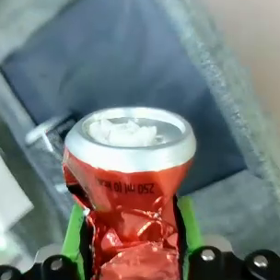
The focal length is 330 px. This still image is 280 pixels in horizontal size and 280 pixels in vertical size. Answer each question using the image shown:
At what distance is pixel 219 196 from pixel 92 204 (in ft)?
0.64

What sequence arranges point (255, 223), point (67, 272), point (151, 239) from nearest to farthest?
point (67, 272) → point (151, 239) → point (255, 223)

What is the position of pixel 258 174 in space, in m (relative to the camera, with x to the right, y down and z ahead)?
(0.102, 0.029, 0.276)

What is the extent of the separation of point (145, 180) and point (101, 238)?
33 mm

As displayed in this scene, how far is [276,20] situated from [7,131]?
0.888 ft

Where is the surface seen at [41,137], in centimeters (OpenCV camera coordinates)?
(-8.2, -0.2, 27.2)

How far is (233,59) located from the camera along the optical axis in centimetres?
27.0

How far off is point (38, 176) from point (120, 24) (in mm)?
163

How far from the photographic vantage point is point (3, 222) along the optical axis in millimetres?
277

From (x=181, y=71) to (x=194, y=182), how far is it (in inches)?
4.11

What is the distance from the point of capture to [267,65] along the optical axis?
266 millimetres

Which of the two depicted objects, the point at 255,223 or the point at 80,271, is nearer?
the point at 80,271

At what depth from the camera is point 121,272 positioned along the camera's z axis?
0.12 meters

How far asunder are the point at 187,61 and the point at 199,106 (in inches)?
1.57

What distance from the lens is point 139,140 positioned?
11.7cm

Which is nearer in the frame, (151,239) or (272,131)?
(151,239)

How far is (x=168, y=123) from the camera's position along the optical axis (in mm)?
129

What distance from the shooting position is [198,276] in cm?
9.4

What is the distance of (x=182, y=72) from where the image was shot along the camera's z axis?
277 millimetres

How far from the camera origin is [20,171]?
1.024ft

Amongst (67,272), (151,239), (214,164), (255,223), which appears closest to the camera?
(67,272)

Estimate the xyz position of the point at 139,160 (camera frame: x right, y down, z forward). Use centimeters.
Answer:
(0.0, 0.7, 10.7)
